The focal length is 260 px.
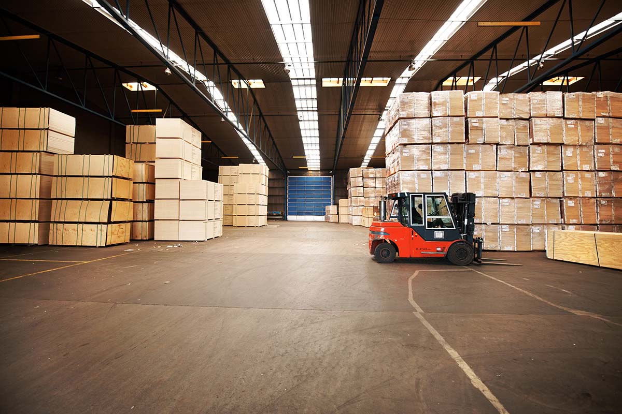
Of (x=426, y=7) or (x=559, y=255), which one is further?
(x=426, y=7)

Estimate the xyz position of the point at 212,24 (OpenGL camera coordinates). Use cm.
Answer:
(-365, 676, -977)

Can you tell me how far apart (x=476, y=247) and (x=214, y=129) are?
21234 mm

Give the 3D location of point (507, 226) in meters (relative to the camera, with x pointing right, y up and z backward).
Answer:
(6.09, -0.60, -8.17)

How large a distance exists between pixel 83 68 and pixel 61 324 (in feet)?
50.4

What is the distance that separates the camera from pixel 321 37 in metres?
10.4

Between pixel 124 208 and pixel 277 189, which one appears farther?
pixel 277 189

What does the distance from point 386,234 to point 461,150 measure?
393 cm

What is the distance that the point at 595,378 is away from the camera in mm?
2082

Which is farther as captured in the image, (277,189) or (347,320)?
(277,189)

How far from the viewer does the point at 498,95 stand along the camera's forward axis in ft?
26.5

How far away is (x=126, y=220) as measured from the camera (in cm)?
955

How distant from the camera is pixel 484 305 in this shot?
12.1 ft

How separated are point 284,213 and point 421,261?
28608mm

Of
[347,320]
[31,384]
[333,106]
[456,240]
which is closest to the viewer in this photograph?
[31,384]

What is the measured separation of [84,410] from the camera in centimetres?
168

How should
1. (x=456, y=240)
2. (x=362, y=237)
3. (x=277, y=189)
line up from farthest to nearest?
(x=277, y=189), (x=362, y=237), (x=456, y=240)

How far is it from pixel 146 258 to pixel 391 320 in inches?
251

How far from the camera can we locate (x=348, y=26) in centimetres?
977

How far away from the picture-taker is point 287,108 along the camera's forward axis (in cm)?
1809

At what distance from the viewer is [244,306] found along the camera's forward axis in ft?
11.7

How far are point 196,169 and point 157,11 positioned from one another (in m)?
5.77

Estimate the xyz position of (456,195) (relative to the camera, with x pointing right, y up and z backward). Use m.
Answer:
(3.75, 0.30, -6.80)
